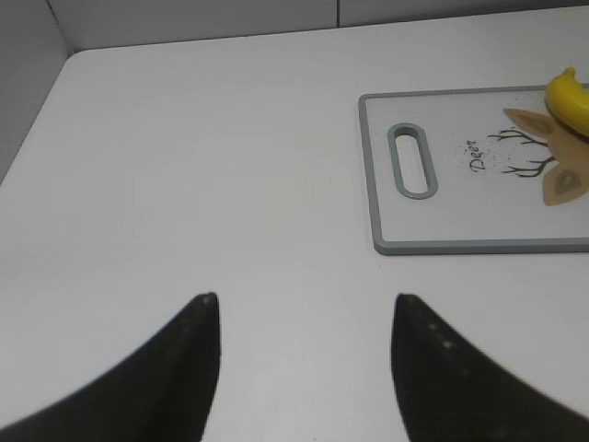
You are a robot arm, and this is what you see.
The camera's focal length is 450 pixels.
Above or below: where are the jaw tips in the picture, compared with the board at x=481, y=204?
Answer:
Below
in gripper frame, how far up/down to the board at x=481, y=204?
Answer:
72 mm down
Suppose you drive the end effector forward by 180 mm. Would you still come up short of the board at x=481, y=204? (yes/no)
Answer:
Yes
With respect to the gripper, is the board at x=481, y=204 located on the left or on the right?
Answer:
Right
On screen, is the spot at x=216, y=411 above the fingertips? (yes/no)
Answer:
No
